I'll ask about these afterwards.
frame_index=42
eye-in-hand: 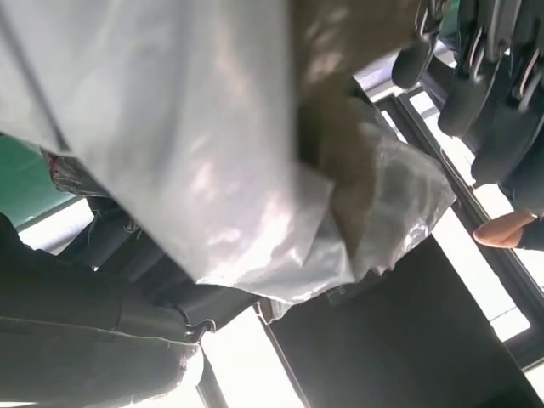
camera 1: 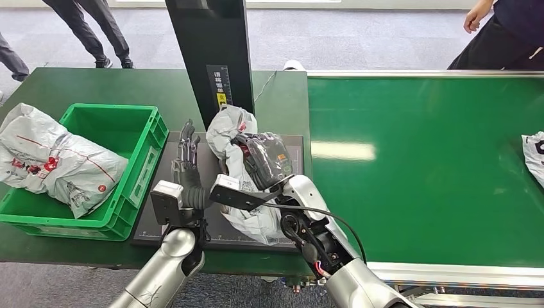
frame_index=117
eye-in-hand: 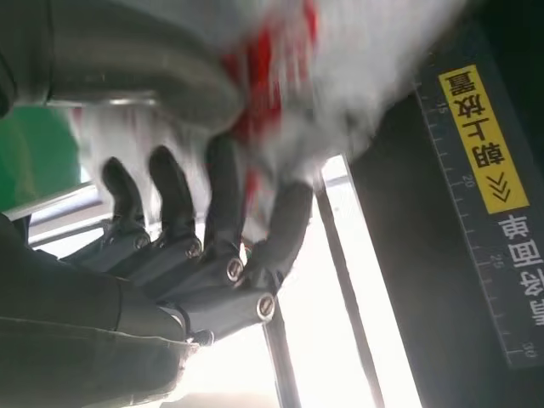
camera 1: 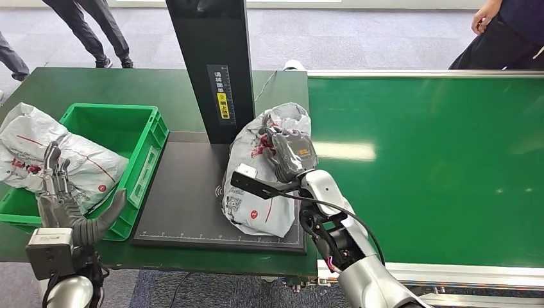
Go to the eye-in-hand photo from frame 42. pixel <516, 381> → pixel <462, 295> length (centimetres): 6.6
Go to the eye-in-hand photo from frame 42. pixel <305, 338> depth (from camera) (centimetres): 27.7
